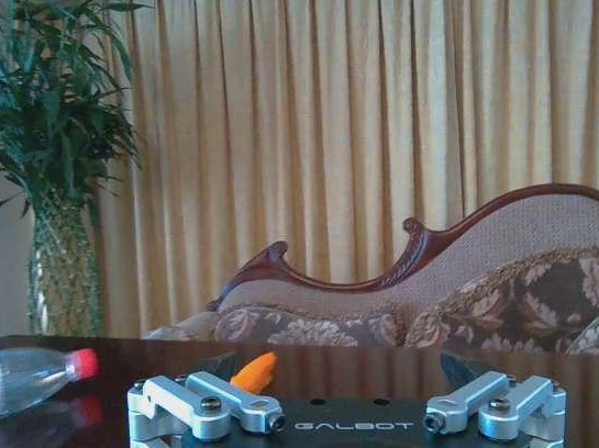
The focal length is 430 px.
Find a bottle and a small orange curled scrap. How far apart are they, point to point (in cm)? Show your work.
Bottle: pixel (11, 379), depth ≈ 41.2 cm
Small orange curled scrap: pixel (255, 374), depth ≈ 44.0 cm
Gap in the image plane ≈ 23.2 cm
Depth gap = 44.0 − 41.2 = 2.8 cm
Total distance = √(gap in the image plane² + depth gap²) = √(23.2² + 2.8²) = 23.4 cm
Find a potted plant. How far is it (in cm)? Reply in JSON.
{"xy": [51, 124], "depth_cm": 179.9}
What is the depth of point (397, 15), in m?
2.121
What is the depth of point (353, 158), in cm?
224.6
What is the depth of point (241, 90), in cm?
235.9
